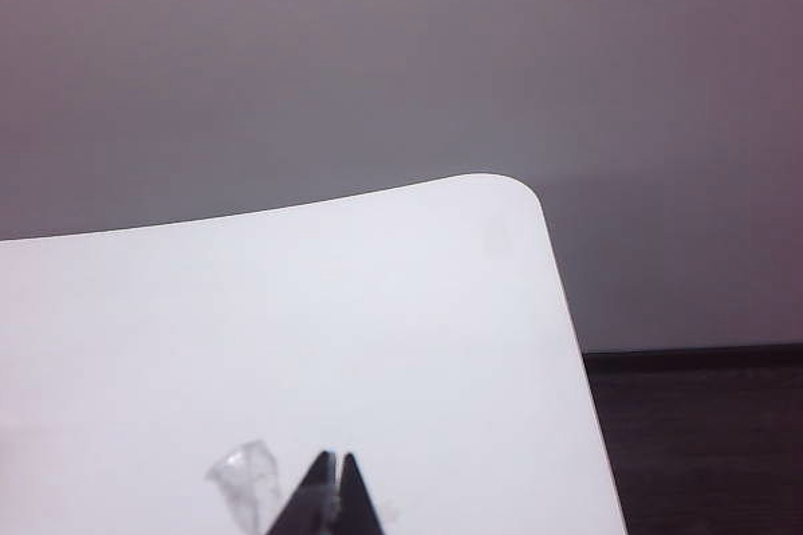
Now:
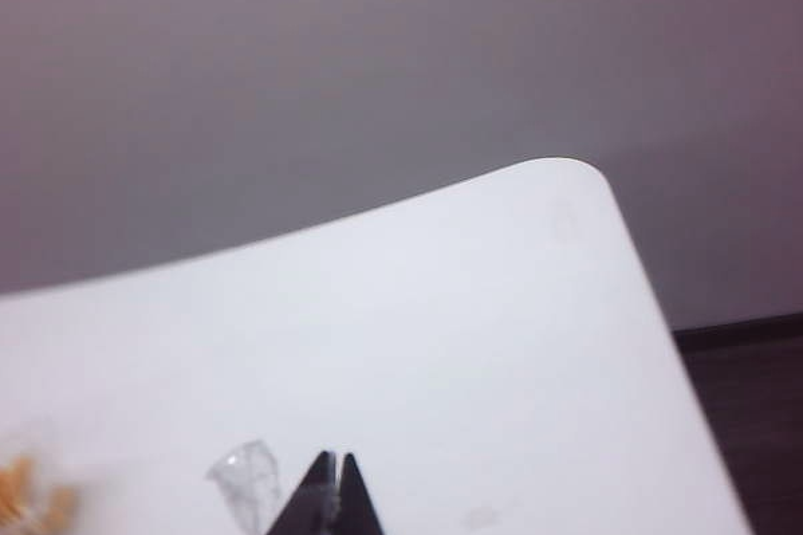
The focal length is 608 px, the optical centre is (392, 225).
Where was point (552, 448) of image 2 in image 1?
[460, 451]
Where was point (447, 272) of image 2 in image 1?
[378, 272]
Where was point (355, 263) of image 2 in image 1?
[288, 252]
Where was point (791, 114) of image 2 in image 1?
[711, 163]
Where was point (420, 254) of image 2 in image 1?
[354, 251]
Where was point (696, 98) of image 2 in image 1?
[628, 136]
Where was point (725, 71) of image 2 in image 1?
[657, 115]
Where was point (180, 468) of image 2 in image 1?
[81, 441]
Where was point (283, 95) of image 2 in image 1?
[232, 74]
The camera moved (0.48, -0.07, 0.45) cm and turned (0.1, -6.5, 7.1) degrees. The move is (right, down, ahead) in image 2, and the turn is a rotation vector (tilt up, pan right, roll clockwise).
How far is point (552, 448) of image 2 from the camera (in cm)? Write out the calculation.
Match in image 1: (460, 451)
Lens distortion: small
With the camera's turn undone = (460, 451) rotated by (-0.1, 6.5, -7.1) degrees = (559, 443)
Parallax in x = 559 - 552 = 7 px, too small to triangulate
Depth by eye ~ 30.2 cm
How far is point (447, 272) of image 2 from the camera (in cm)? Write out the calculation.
Match in image 1: (378, 272)
Lens distortion: small
With the camera's turn undone = (378, 272) rotated by (-0.1, 6.5, -7.1) degrees = (453, 270)
Parallax in x = 453 - 447 = 6 px, too small to triangulate
Depth by eye ~ 41.9 cm
